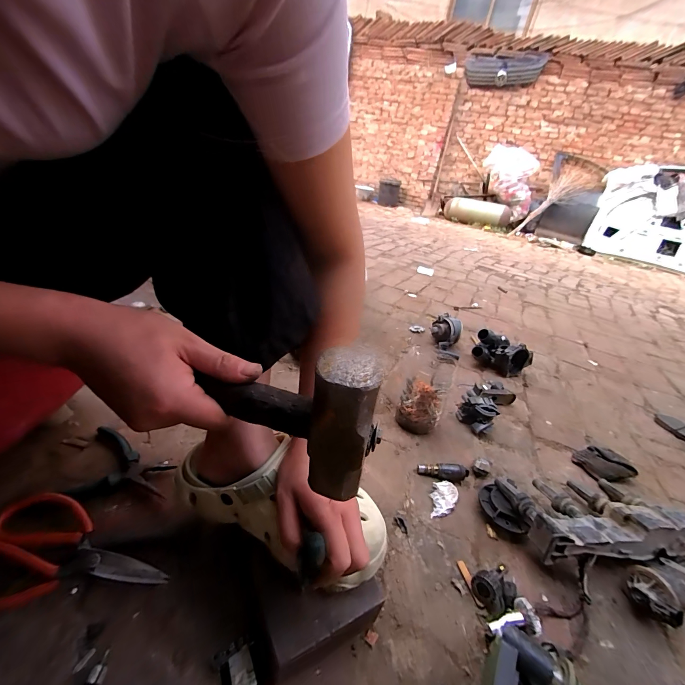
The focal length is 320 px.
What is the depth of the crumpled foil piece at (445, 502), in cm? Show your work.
Edge pixels: (444, 481), (444, 516)
Physical size ≈ 6.0 cm
Apparent size = 516 - 481 = 35 px
Distance = focal length * physical size / apparent size = 320 * 6.0 / 35 = 54.9 cm
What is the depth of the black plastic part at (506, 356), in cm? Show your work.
Edge pixels: (477, 338), (532, 362)
Physical size ≈ 18.0 cm
Apparent size = sqrt((532 - 477)^2 + (362 - 338)^2) = 60 px
Distance = focal length * physical size / apparent size = 320 * 18.0 / 60 = 96.0 cm
